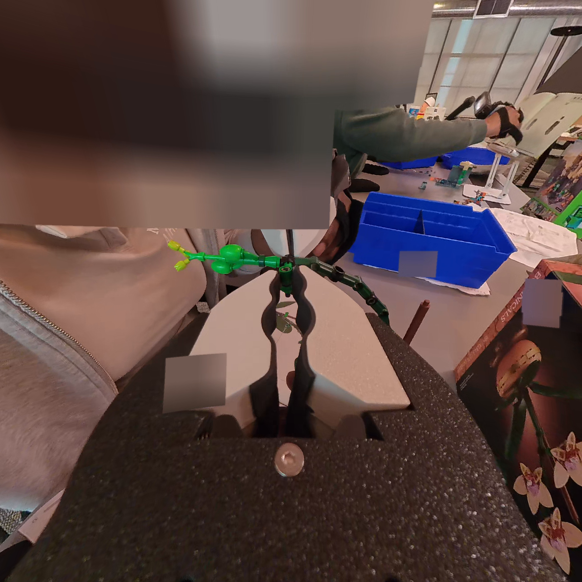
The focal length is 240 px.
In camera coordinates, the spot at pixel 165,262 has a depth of 30 centimetres.
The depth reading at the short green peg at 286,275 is 14 centimetres.
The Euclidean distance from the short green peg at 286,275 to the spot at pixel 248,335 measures 6 centimetres.
